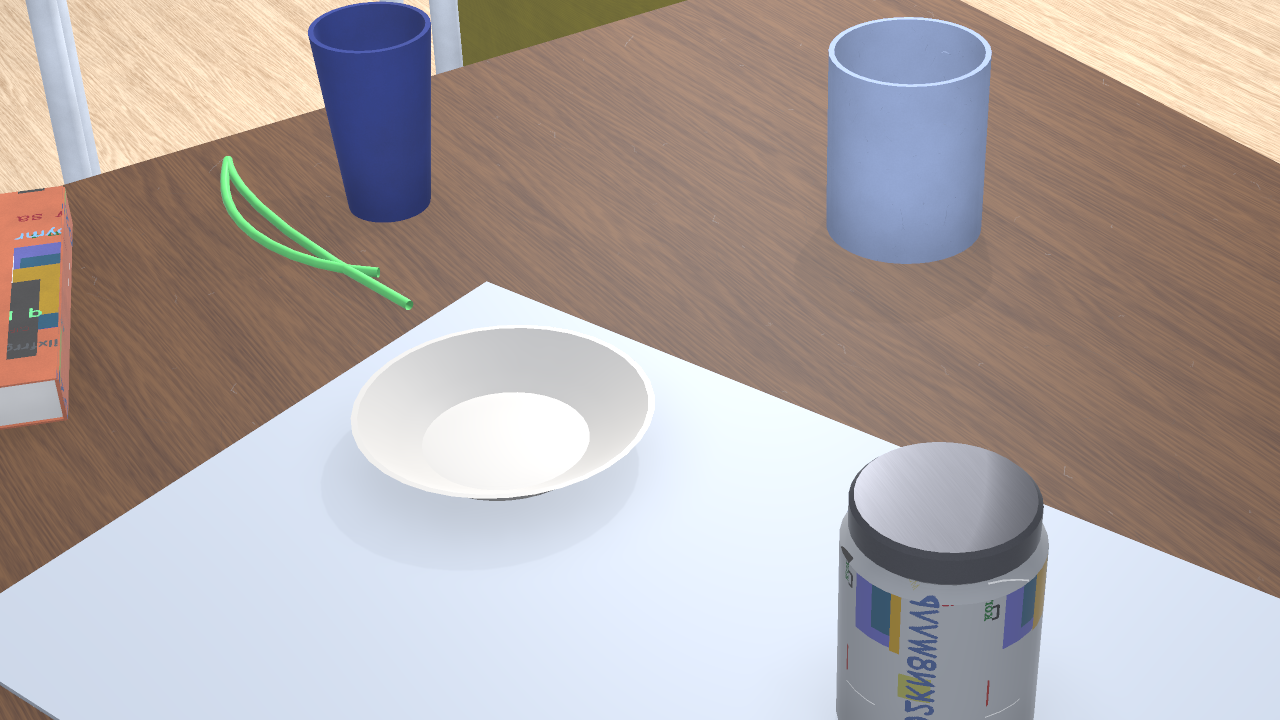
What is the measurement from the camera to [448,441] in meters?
1.015

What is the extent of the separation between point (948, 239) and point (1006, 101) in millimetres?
195

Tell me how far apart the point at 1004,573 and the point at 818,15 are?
724 mm

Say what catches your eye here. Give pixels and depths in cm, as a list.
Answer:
- mug (907,138): 110.7 cm

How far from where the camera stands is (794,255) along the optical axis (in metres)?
1.161

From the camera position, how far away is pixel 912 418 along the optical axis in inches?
40.48

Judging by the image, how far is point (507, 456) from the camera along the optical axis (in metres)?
1.003

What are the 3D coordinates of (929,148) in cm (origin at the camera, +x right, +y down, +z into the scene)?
(15.2, -11.1, 111.1)

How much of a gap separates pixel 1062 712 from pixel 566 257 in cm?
43.0

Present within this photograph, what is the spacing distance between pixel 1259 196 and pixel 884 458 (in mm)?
483

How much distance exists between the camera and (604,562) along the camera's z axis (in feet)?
3.086

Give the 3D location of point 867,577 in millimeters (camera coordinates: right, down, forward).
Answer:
(84, 80, 779)

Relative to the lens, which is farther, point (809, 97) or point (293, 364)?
point (809, 97)

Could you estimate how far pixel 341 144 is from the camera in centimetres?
118.5

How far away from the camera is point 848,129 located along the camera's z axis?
1.123 m

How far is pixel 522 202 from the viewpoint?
4.010 feet

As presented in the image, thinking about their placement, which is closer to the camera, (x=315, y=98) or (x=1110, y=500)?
(x=1110, y=500)

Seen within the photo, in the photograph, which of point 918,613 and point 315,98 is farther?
point 315,98
